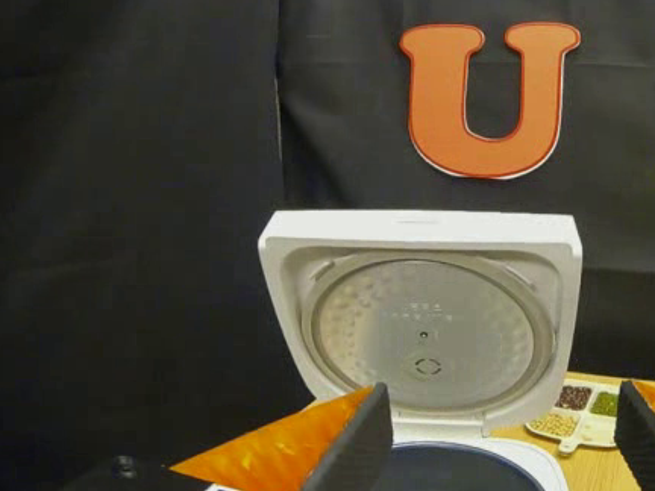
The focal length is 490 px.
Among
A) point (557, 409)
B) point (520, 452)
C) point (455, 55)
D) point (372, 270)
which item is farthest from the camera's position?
point (455, 55)

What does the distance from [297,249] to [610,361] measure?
0.663 meters

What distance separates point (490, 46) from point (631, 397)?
75.1 centimetres

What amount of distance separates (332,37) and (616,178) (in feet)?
1.945

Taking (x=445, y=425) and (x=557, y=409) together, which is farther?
(x=557, y=409)

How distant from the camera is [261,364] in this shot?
3.191 feet

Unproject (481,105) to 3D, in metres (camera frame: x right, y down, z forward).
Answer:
(0.249, -0.266, 0.744)

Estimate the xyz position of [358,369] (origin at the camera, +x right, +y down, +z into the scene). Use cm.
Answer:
(2.0, 11.7, 39.9)

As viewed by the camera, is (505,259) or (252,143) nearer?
(505,259)

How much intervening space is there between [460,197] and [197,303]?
52.8 cm

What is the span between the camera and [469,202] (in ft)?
2.613

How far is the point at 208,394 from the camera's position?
0.909 m

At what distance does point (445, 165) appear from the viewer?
80.5cm

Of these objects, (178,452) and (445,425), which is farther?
(178,452)

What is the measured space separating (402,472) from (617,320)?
0.502 m

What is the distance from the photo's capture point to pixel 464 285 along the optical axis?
0.318 meters

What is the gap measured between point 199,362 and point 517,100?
78.8 centimetres

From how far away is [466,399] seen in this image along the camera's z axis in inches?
15.31

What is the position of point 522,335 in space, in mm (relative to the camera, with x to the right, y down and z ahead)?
(137, 78, 328)

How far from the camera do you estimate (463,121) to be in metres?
0.768

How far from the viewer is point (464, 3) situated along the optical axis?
711mm

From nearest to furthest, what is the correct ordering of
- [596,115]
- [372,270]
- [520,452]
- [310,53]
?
1. [372,270]
2. [520,452]
3. [596,115]
4. [310,53]

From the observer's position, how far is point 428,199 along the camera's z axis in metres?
0.837
